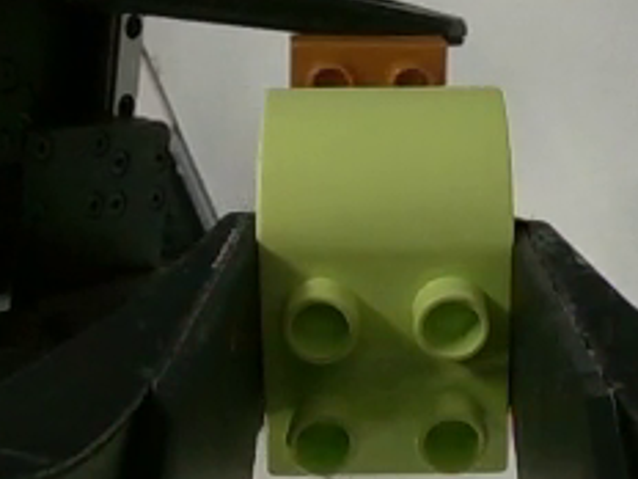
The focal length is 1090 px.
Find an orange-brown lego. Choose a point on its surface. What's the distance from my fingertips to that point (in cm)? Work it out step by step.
Where the fingertips would meet: at (387, 238), depth ≈ 14.9 cm
Orange-brown lego: at (325, 61), depth ≈ 21.6 cm
Forward = object depth − fingertip depth = 21.6 − 14.9 = 6.7 cm
Right of the fingertips ≈ -1.2 cm
Down from the fingertips ≈ -2.6 cm
Straight-line distance = √(forward² + right² + down²) = √(6.7² + (-1.2)² + (-2.6)²) = 7.3 cm
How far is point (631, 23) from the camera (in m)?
0.407
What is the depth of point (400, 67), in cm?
21.6
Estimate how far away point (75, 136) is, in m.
0.246
